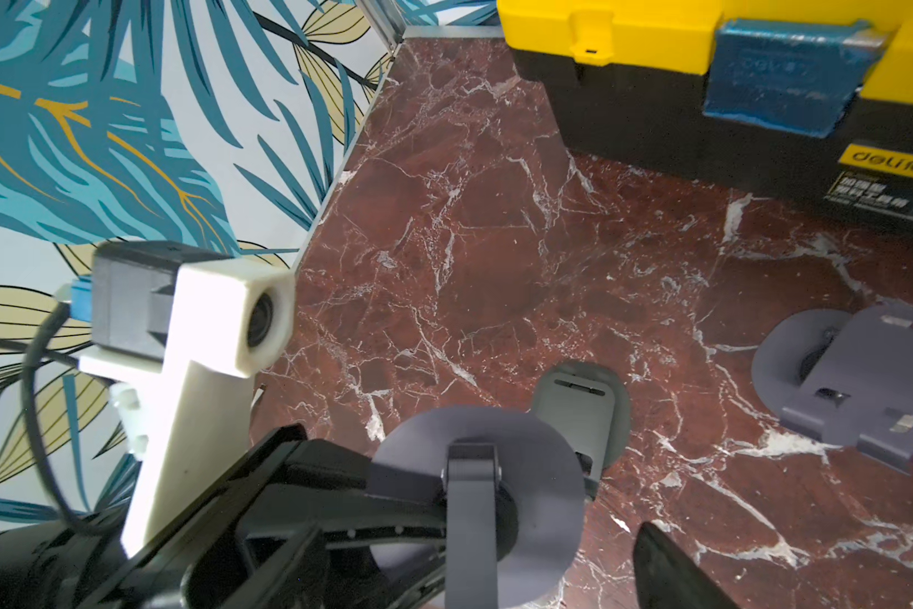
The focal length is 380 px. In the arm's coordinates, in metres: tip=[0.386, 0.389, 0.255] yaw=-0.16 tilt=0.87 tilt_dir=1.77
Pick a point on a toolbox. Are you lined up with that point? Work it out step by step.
Toolbox: pixel (841, 107)
Where the gripper would land if it went straight down: (529, 519)
Gap right in the picture ≈ 0.153 m
Gap up in the picture ≈ 0.177 m
Picture right, in the arm's axes = (cos(yaw), sin(yaw)) = (cos(-0.16), sin(-0.16)) = (0.987, -0.159)
Picture up, in the arm's axes = (-sin(yaw), cos(yaw)) = (0.159, 0.987)
Move = gap right × picture right + gap up × picture up = 0.153 × (0.987, -0.159) + 0.177 × (0.159, 0.987) = (0.179, 0.150) m
Goal = tip + move = (0.386, 0.389) + (0.179, 0.150) = (0.565, 0.539) m
Length of the move = √(0.179² + 0.150²) = 0.234 m
Lined up (within 0.02 m)? 0.234 ≥ 0.02, so no
